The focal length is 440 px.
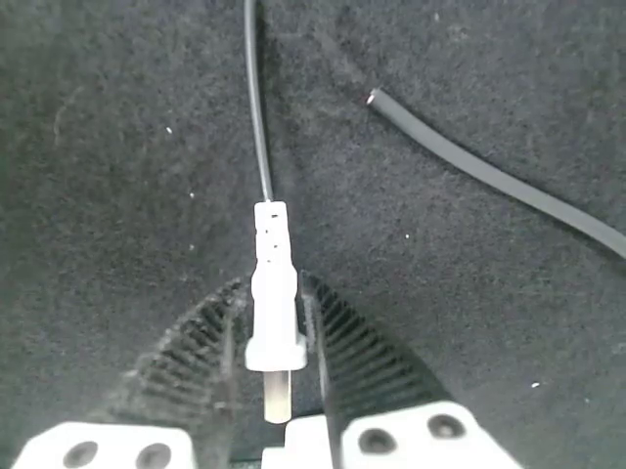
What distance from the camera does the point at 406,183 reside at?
12.1 centimetres

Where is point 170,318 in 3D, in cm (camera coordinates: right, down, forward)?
(-4.7, 2.6, 13.8)

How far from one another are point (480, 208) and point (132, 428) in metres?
0.100

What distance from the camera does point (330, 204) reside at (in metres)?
0.123

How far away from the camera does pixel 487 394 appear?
148 mm

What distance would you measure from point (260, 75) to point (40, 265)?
3.40 inches

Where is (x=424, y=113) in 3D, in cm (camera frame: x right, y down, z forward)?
(2.7, -3.2, 11.5)

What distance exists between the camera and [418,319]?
5.40 inches

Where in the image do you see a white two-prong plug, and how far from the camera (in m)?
(273,294), 0.118 m

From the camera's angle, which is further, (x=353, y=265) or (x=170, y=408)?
(x=353, y=265)

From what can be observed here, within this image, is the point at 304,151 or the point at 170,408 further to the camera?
the point at 304,151

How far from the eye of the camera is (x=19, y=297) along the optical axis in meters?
0.136

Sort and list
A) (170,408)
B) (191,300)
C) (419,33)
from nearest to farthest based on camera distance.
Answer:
(170,408), (419,33), (191,300)

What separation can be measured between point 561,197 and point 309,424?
0.106 m

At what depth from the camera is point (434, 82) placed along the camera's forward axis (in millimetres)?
112

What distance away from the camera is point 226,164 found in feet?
0.395

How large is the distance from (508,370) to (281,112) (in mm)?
108

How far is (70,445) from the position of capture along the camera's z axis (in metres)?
0.072
